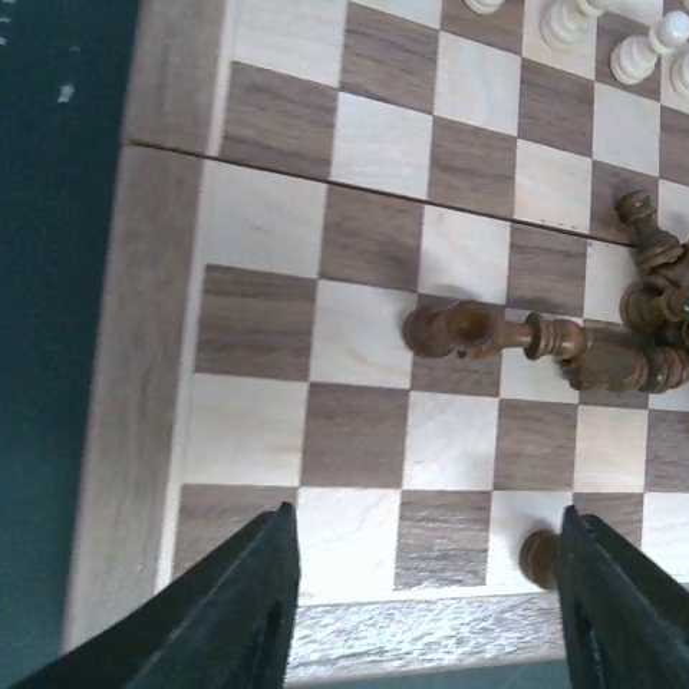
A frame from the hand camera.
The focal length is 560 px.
(1) Relative to the gripper, is the board located at <401, 157> on the left? Write 1 for yes and 0 for no.
Solution: 1
(2) Tell me whether the board located at <401, 157> is above or below the gripper axis in the wrist view, and how far. I need it in cm. No need to be exact.
Solution: up: 5
